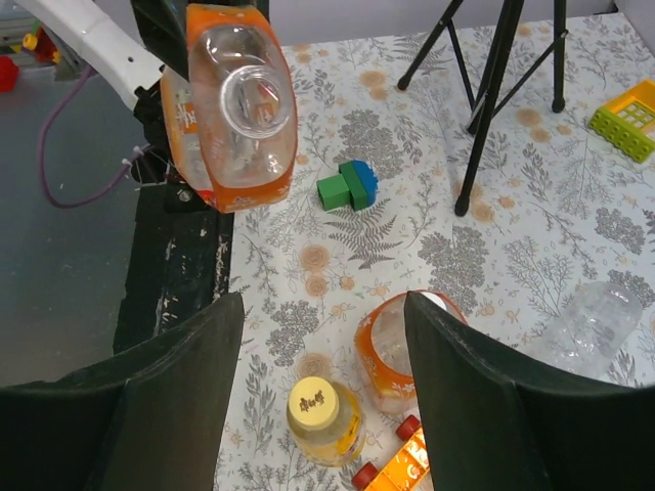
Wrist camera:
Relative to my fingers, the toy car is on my right.
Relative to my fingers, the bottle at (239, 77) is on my left.
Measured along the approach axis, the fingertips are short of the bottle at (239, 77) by eight centimetres.
